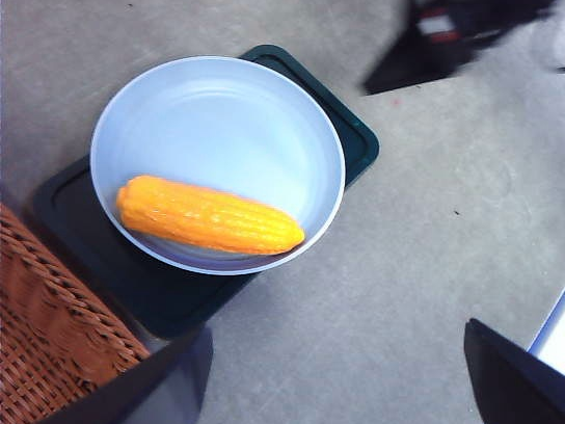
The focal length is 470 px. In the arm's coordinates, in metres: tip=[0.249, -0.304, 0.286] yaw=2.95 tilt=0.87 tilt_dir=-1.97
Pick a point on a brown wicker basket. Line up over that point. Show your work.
Brown wicker basket: pixel (65, 345)
Going straight down, the gripper lands at: (261, 423)
Error right in the picture ~ -0.136 m
Error up in the picture ~ 0.045 m
Picture right, in the arm's axes = (cos(yaw), sin(yaw)) = (cos(2.95), sin(2.95)) = (-0.982, 0.190)
Picture up, in the arm's axes = (-sin(yaw), cos(yaw)) = (-0.190, -0.982)
Move = error right * picture right + error up * picture up = -0.136 * (-0.982, 0.190) + 0.045 * (-0.190, -0.982) = (0.125, -0.070) m
Goal = tip + move = (0.249, -0.304) + (0.125, -0.070) = (0.374, -0.374) m
Length of the move = sqrt(0.125**2 + (-0.070)**2) = 0.143 m
Already lined up (within 0.02 m)? 0.143 >= 0.02, so no
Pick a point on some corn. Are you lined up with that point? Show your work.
Corn: pixel (179, 212)
Going straight down, the gripper lands at: (261, 423)
Error right in the picture ~ -0.074 m
Error up in the picture ~ 0.136 m
Picture right, in the arm's axes = (cos(yaw), sin(yaw)) = (cos(2.95), sin(2.95)) = (-0.982, 0.190)
Picture up, in the arm's axes = (-sin(yaw), cos(yaw)) = (-0.190, -0.982)
Move = error right * picture right + error up * picture up = -0.074 * (-0.982, 0.190) + 0.136 * (-0.190, -0.982) = (0.047, -0.148) m
Goal = tip + move = (0.249, -0.304) + (0.047, -0.148) = (0.296, -0.452) m
Length of the move = sqrt(0.047**2 + (-0.148)**2) = 0.155 m
Lined up (within 0.02 m)? 0.155 >= 0.02, so no
